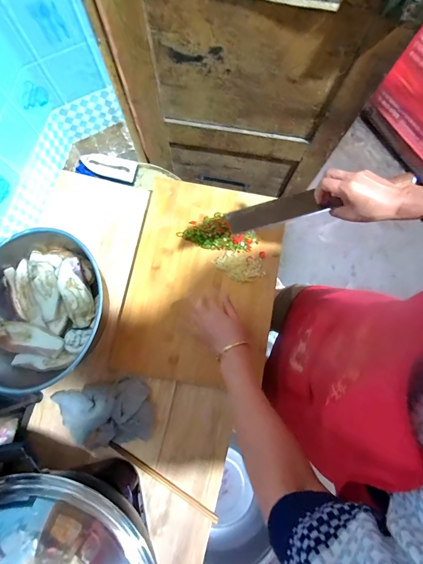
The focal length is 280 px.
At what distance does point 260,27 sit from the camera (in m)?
0.571

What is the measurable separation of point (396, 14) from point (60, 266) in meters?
0.766

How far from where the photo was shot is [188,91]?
2.479 ft

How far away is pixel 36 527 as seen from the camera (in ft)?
1.232

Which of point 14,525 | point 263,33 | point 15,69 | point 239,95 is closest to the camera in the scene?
point 14,525

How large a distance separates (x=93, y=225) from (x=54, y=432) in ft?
1.541

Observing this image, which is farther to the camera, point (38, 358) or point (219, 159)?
point (219, 159)

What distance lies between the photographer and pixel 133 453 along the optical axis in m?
0.590

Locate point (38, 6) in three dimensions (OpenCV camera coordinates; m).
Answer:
(-0.290, -0.461, 0.472)

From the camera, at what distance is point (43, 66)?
1.815 feet

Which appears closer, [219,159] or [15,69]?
[15,69]

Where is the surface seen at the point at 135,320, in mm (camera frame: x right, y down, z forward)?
(-161, 82, 599)

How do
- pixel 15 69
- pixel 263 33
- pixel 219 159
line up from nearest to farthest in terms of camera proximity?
1. pixel 15 69
2. pixel 263 33
3. pixel 219 159

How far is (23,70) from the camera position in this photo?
1.762 ft

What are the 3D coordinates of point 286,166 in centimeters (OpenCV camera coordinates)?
(27.0, -41.7, 102.0)

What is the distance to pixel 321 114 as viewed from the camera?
75.7 centimetres

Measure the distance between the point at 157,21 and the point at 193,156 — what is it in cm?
45.0

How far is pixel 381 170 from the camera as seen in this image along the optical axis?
168.1 cm

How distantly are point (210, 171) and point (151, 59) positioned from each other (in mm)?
461

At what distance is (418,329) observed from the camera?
0.921 feet

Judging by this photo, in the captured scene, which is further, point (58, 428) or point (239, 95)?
point (239, 95)

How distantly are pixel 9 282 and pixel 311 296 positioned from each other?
696 mm

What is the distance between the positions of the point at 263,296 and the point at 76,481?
17.97 inches
